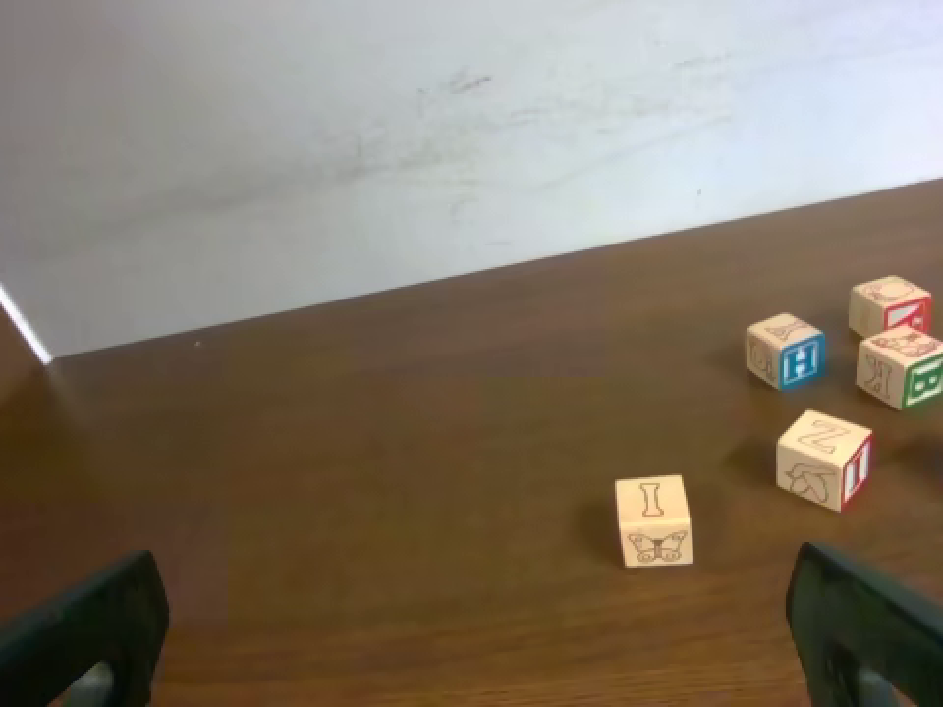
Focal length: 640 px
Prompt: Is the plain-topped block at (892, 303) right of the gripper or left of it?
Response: right

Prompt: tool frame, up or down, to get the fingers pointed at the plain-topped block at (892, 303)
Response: down

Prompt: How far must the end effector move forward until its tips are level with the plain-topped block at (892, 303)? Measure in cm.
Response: 27.4

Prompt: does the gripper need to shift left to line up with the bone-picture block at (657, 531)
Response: no

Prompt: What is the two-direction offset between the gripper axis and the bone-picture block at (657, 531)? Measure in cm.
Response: right 7.6, down 11.6

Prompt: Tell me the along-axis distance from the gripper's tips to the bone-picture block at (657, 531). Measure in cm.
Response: 14.2

